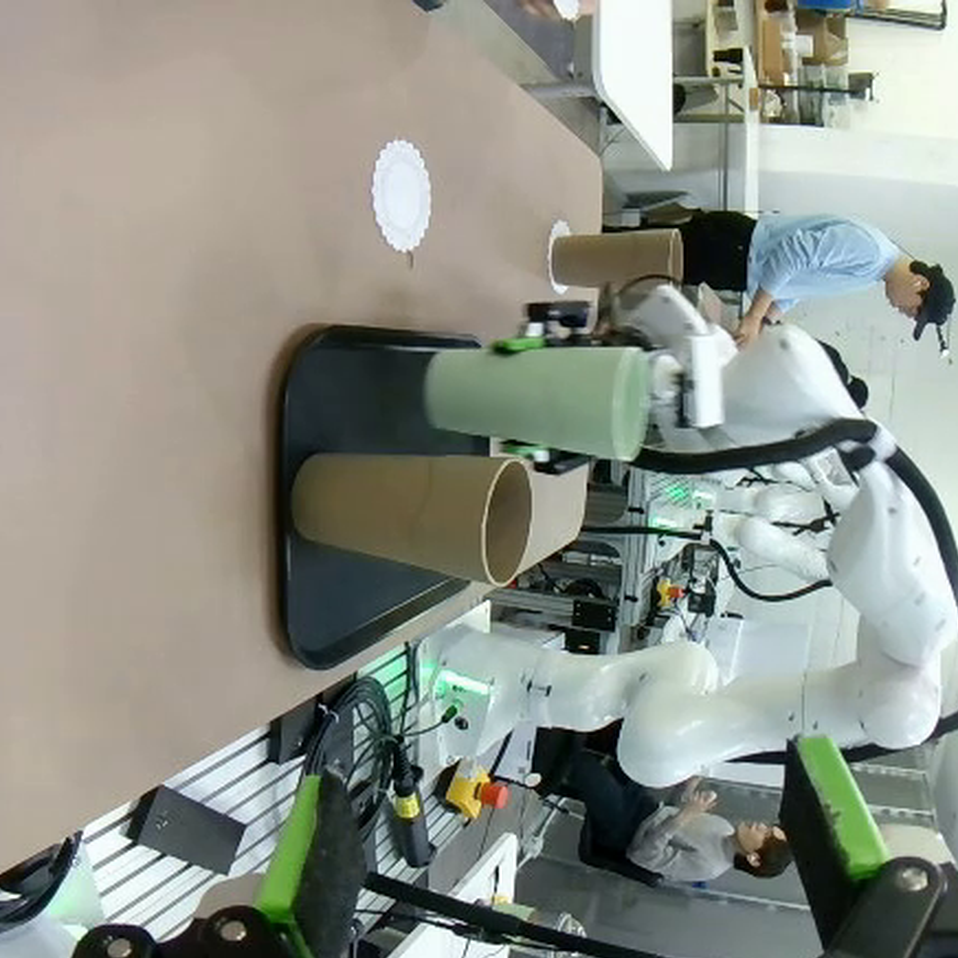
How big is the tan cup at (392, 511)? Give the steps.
True size ≈ 17.3 cm
Opposite edges: (290, 502), (531, 524)
Size in pixels = √((531 - 290)² + (524 - 502)²) = 242 px
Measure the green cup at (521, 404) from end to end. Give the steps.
True size ≈ 17.8 cm
Opposite edges: (427, 404), (649, 404)
Size in pixels = 649 - 427 = 222 px
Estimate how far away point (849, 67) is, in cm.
422.8
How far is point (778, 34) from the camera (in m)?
3.486
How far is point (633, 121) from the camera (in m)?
1.311
